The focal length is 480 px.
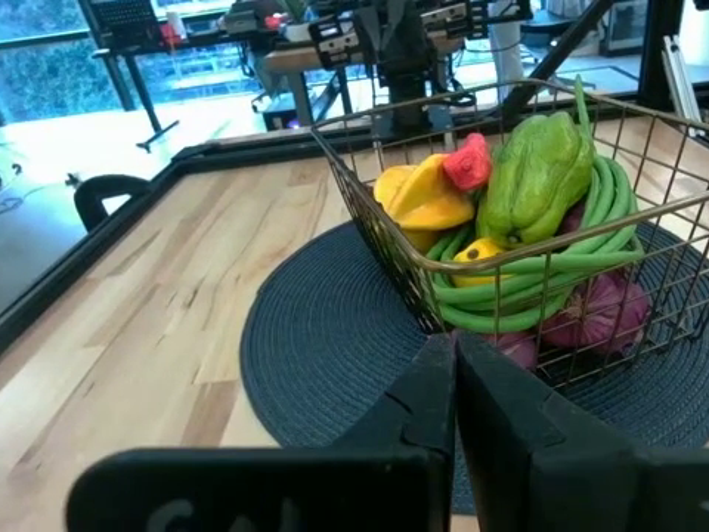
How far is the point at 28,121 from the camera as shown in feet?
15.84

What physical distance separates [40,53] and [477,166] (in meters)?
5.38

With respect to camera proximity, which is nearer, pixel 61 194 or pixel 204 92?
pixel 61 194

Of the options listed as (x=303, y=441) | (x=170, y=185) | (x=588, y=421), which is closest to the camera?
(x=588, y=421)

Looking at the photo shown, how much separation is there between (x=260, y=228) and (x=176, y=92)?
4764 mm

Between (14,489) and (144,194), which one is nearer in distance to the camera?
(14,489)

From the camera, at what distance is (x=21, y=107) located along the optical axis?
475.6cm

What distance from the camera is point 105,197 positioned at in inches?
26.96

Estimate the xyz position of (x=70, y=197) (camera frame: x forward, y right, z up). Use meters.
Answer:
(3.766, -2.087, 0.506)

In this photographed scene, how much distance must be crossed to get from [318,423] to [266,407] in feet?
0.14

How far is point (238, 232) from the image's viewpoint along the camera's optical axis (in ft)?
1.86

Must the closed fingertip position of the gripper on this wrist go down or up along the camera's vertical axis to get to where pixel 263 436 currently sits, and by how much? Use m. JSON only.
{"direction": "down", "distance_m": 0.086}

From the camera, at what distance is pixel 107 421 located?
34.3cm

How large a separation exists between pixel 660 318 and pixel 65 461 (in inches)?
15.24

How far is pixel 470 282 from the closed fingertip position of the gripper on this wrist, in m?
0.14

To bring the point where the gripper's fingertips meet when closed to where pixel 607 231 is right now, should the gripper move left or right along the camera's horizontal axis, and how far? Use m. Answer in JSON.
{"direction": "right", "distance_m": 0.091}

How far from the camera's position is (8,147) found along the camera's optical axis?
15.226 feet

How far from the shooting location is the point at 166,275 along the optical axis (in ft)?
1.67

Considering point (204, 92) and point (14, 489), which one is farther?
point (204, 92)

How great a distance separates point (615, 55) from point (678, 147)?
4.67 metres

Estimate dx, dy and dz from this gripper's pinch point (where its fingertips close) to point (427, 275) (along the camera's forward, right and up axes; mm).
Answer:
(114, 13, 16)

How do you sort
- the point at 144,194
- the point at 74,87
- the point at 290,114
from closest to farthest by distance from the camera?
the point at 144,194, the point at 290,114, the point at 74,87

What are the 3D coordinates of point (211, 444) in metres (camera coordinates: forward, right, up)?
(0.306, -0.088, -0.111)

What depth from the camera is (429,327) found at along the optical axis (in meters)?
0.31

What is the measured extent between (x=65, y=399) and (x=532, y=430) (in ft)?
1.30

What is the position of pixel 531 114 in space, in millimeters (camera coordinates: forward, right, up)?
(713, 272, 233)

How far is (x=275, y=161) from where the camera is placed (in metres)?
0.77
